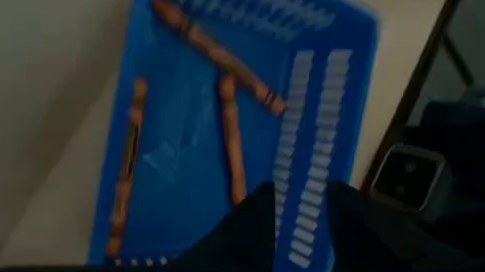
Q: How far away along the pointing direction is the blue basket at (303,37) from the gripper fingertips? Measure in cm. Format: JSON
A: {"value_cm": 9.5}
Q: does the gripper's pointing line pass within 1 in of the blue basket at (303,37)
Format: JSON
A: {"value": false}
